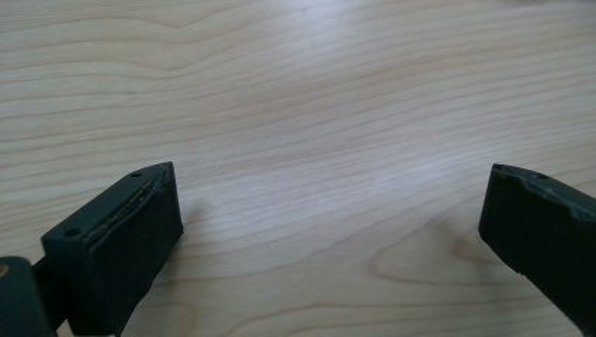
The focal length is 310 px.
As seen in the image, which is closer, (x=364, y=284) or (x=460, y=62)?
(x=364, y=284)

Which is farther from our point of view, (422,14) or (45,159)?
(422,14)

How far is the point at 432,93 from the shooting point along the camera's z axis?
12.1 centimetres

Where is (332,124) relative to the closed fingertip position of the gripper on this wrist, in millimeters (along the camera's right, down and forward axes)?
(3, -23, 2)

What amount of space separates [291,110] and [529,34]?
115 millimetres

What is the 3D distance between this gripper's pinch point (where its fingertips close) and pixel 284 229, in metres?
0.03

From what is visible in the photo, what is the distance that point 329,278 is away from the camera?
9.1 cm

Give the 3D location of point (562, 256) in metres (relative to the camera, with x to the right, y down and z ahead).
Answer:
(0.054, 0.018, 0.061)

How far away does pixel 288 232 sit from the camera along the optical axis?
97 millimetres

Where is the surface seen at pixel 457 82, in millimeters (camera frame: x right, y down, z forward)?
(66, -35, 124)

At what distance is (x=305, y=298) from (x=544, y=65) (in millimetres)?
137

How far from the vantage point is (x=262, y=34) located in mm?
133

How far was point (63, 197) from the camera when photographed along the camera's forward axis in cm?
10.1

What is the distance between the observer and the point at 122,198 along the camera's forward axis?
0.06 m

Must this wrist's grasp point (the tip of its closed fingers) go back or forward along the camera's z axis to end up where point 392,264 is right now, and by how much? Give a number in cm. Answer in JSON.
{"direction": "back", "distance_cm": 1.9}

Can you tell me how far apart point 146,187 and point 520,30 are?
166mm

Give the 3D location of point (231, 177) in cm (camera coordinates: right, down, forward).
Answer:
(-2.2, 0.3, 10.5)

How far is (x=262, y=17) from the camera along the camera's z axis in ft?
0.45

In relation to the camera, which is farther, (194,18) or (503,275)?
(194,18)

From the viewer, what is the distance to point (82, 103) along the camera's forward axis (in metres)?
0.12

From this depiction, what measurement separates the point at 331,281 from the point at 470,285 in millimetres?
42

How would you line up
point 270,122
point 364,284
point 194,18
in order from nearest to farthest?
1. point 364,284
2. point 270,122
3. point 194,18

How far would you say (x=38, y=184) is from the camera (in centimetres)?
10.3

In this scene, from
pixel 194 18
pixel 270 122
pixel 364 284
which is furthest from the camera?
pixel 194 18

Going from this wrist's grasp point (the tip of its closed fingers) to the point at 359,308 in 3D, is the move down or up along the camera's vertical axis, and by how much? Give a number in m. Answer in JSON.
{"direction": "down", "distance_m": 0.034}
